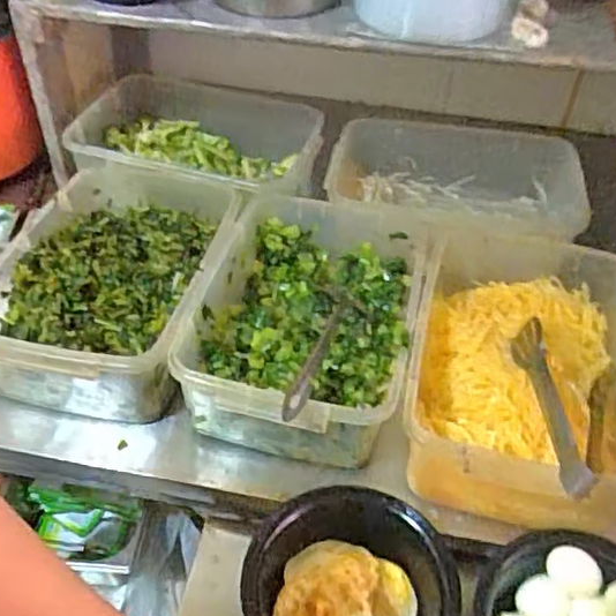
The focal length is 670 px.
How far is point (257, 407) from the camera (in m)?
0.65
